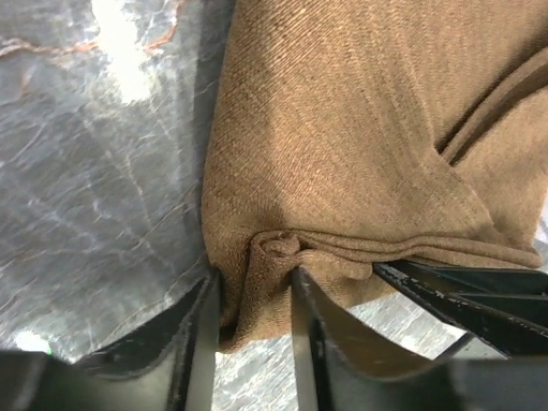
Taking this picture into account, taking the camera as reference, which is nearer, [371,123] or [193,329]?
[193,329]

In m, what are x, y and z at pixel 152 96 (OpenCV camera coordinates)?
(-0.031, -0.028, 0.109)

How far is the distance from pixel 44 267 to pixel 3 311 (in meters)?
0.016

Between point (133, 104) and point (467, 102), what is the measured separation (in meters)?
0.153

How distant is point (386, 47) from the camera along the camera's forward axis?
139mm

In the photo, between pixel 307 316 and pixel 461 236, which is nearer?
pixel 307 316

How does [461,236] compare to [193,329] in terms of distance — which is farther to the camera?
[461,236]

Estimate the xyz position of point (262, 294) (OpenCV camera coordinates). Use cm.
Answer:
(-0.4, 3.2, 15.0)

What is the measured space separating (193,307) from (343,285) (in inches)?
3.74

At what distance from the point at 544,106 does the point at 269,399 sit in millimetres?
205

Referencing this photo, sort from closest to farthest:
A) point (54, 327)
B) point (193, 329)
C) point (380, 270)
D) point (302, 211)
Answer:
point (193, 329)
point (54, 327)
point (302, 211)
point (380, 270)

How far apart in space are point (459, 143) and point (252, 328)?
128 mm

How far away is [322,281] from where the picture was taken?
171mm

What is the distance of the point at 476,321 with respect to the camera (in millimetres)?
155

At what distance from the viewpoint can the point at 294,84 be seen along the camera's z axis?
4.94 inches

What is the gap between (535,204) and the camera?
0.826 feet

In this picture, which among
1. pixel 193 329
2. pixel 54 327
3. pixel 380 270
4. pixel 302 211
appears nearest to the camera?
pixel 193 329

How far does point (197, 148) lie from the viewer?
0.407 feet

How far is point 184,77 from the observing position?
0.367 feet

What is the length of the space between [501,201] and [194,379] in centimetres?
21.1

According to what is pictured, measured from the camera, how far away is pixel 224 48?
0.380ft

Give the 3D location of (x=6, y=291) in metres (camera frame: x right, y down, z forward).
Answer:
(-0.070, 0.023, 0.107)

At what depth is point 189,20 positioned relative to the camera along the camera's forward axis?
10.7 cm
